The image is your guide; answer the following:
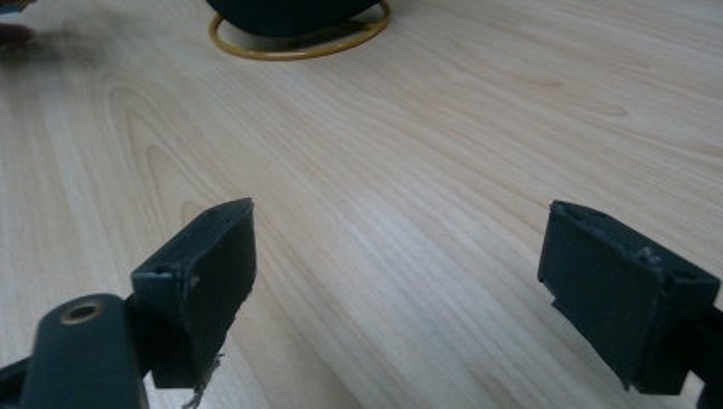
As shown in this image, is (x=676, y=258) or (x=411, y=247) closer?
(x=676, y=258)

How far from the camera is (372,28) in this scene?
0.970 ft

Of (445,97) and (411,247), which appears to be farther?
(445,97)

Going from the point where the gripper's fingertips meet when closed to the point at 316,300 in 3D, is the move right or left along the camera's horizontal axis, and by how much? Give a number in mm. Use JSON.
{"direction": "left", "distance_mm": 26}

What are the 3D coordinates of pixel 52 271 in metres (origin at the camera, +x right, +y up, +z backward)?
(-0.130, -0.028, -0.155)

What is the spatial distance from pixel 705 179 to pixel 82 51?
16.90 inches

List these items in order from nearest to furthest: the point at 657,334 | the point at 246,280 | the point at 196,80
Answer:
the point at 657,334, the point at 246,280, the point at 196,80

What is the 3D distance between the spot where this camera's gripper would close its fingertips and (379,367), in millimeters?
47

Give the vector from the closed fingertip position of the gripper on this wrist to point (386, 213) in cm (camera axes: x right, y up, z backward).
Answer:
(0.3, 0.4, -5.5)

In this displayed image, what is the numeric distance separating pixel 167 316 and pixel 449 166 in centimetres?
15.1

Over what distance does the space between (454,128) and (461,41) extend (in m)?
0.11

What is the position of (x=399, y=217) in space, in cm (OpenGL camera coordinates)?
(1.8, -0.5, -16.6)

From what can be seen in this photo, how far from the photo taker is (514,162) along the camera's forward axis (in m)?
0.19

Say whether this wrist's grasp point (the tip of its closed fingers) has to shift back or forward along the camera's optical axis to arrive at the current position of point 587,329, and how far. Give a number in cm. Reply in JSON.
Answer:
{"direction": "back", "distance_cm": 3.3}

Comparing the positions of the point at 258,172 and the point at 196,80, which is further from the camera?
the point at 196,80

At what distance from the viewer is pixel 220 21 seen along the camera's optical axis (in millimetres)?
330

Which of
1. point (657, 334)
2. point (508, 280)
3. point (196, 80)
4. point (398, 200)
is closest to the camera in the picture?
point (657, 334)

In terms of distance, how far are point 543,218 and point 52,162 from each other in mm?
258

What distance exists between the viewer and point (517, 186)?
175 mm

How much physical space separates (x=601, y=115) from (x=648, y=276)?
0.595 feet

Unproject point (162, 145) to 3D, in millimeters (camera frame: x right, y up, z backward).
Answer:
(-113, 34, -211)

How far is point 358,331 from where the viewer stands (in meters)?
0.13

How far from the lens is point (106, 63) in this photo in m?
0.29

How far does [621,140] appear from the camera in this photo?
0.19 meters

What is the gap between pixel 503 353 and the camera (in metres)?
0.12

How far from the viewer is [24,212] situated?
7.07 inches

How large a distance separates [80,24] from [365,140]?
0.33 metres
